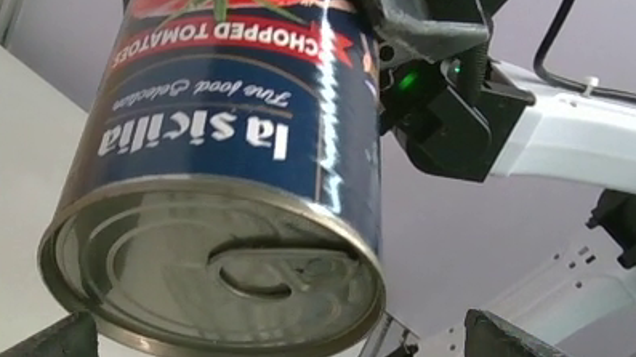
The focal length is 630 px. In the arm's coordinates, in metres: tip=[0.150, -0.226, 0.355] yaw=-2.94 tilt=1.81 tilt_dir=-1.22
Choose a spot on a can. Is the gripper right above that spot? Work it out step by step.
Can: at (213, 231)
Where the gripper would land: (279, 330)
Offset right in the image ≈ -0.028 m
Offset up in the image ≈ -0.012 m (measured in the arm's xy plane; from this camera angle, the point appears above the landing spot)
Image right, in the arm's axes = (cos(yaw), sin(yaw)) = (cos(-2.94), sin(-2.94)) = (-0.980, -0.200)
Image up, in the arm's axes = (-sin(yaw), cos(yaw)) = (0.200, -0.980)
Move = offset right · image right + offset up · image up = -0.028 · (-0.980, -0.200) + (-0.012) · (0.200, -0.980) = (0.025, 0.017) m
New position = tip + move = (0.150, -0.226) + (0.025, 0.017) = (0.175, -0.209) m
Length of the move = √(0.025² + 0.017²) = 0.030 m
Lined up (within 0.02 m)? 0.030 ≥ 0.02, so no
